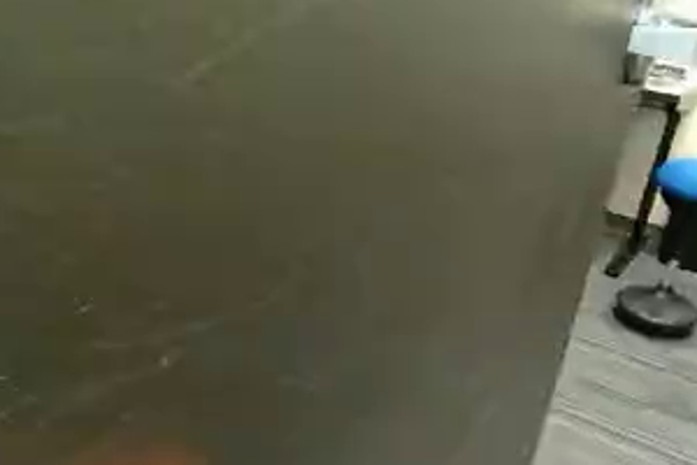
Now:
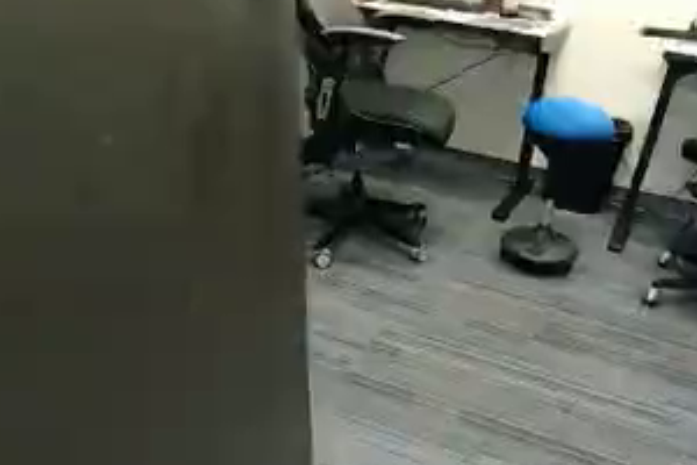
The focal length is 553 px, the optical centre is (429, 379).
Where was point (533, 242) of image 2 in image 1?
[650, 303]
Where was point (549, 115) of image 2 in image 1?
[683, 174]
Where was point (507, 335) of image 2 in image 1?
[623, 400]
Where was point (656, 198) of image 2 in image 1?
out of view
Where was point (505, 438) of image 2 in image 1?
out of view
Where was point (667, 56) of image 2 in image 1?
out of view
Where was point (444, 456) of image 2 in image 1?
out of view
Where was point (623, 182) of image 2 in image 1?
out of view
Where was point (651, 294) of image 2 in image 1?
out of view
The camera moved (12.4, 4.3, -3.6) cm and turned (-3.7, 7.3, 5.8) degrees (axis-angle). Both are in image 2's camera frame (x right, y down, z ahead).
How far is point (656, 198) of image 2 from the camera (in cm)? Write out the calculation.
Same point in image 1: out of view, so can't triangulate
Depth by eye ≈ 279.0 cm
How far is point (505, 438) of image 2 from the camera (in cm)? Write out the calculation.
Same point in image 1: out of view, so can't triangulate
Depth by eye ≈ 144.8 cm
